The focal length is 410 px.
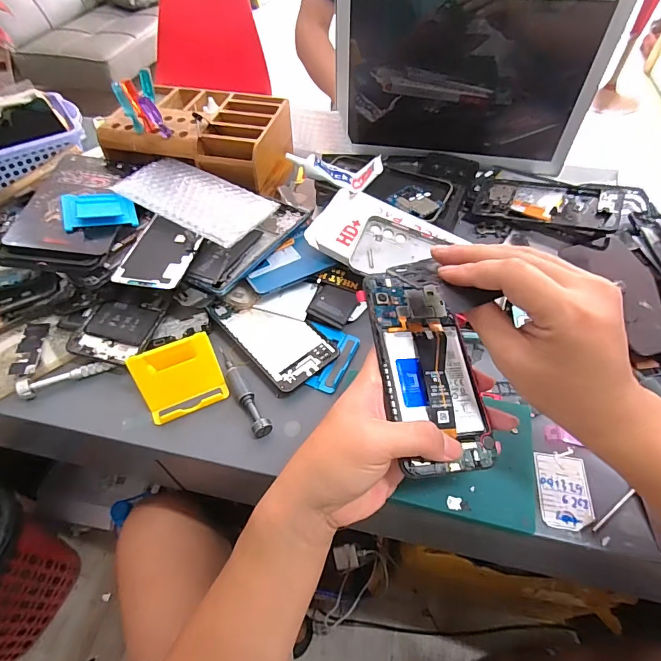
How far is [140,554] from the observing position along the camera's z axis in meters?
0.51

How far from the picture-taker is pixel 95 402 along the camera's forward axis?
394 mm

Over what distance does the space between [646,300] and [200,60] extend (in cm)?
145.3

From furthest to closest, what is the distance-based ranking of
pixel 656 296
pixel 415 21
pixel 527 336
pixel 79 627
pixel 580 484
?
1. pixel 415 21
2. pixel 79 627
3. pixel 656 296
4. pixel 580 484
5. pixel 527 336

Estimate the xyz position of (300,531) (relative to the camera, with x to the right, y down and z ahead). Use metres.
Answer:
(-0.021, 0.139, 0.285)

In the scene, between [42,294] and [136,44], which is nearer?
[42,294]

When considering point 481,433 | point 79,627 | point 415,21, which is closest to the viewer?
point 481,433

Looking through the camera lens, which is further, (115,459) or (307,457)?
(115,459)

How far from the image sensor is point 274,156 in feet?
1.78

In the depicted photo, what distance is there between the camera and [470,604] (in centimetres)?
90.0

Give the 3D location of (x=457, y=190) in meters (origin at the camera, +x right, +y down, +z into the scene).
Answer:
(0.165, -0.182, 0.536)

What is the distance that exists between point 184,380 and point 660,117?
282.3cm

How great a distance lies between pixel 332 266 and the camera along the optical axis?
46.2 centimetres

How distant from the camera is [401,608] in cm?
88.3

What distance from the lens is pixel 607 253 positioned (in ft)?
1.50

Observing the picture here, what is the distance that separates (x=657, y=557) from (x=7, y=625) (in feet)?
3.33

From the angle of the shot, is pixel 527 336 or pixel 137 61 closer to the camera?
pixel 527 336

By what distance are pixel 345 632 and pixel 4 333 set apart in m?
0.85

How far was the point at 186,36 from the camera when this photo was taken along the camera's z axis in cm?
130.3

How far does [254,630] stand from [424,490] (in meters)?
0.16

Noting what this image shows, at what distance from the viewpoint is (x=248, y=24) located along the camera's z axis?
4.338 feet

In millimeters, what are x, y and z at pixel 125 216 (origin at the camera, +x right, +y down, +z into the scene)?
(-228, -127, 459)

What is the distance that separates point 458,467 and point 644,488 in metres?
0.12
